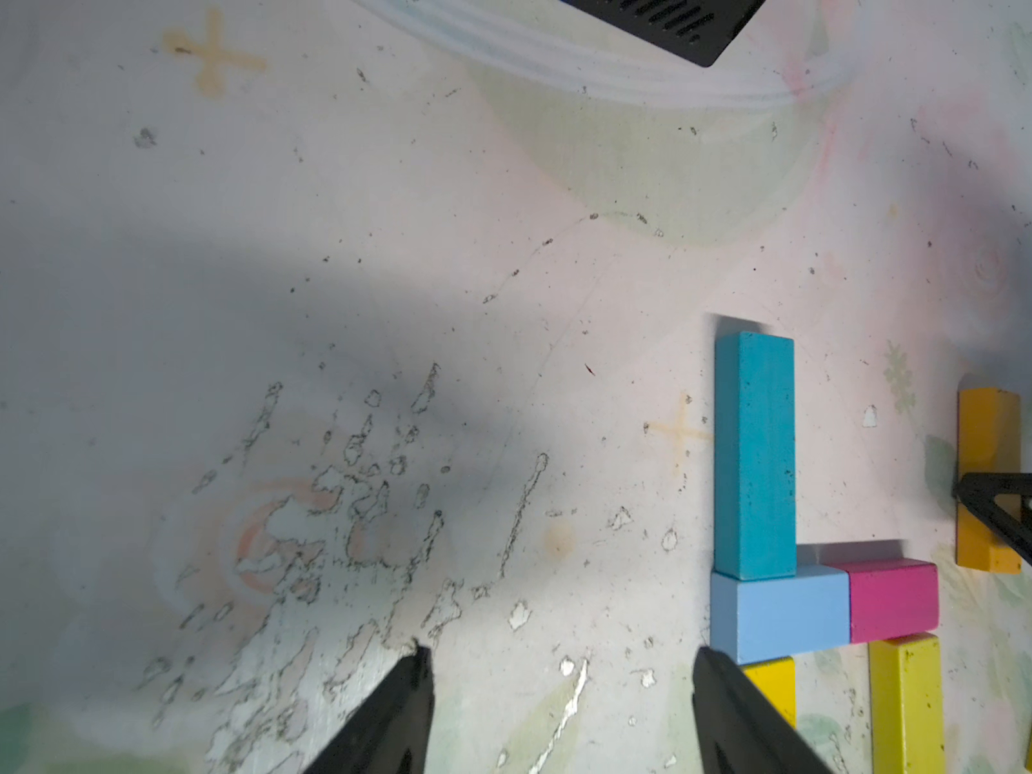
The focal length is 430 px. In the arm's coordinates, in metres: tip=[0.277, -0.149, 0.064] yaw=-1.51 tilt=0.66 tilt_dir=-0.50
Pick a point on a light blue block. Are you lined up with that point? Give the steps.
Light blue block: pixel (784, 616)
Spot straight below the gripper: (504, 579)
Error right in the picture ≈ 0.104 m
Error up in the picture ≈ -0.019 m
Picture right, in the arm's axes = (cos(yaw), sin(yaw)) = (cos(-1.51), sin(-1.51)) = (0.061, -0.998)
Picture up, in the arm's axes = (-sin(yaw), cos(yaw)) = (0.998, 0.061)
Move = error right · picture right + error up · picture up = 0.104 · (0.061, -0.998) + (-0.019) · (0.998, 0.061) = (-0.013, -0.105) m
New position = tip + move = (0.277, -0.149) + (-0.013, -0.105) = (0.264, -0.254) m
Length of the move = √((-0.013)² + (-0.105)²) = 0.106 m
Lined up (within 0.02 m)? 0.106 ≥ 0.02, so no
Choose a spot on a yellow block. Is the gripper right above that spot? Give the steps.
Yellow block: pixel (905, 662)
Spot straight below the gripper: (504, 579)
Error right in the picture ≈ 0.175 m
Error up in the picture ≈ -0.048 m
Picture right, in the arm's axes = (cos(yaw), sin(yaw)) = (cos(-1.51), sin(-1.51)) = (0.061, -0.998)
Picture up, in the arm's axes = (-sin(yaw), cos(yaw)) = (0.998, 0.061)
Move = error right · picture right + error up · picture up = 0.175 · (0.061, -0.998) + (-0.048) · (0.998, 0.061) = (-0.037, -0.178) m
New position = tip + move = (0.277, -0.149) + (-0.037, -0.178) = (0.240, -0.327) m
Length of the move = √((-0.037)² + (-0.178)²) = 0.182 m
Lined up (within 0.02 m)? 0.182 ≥ 0.02, so no
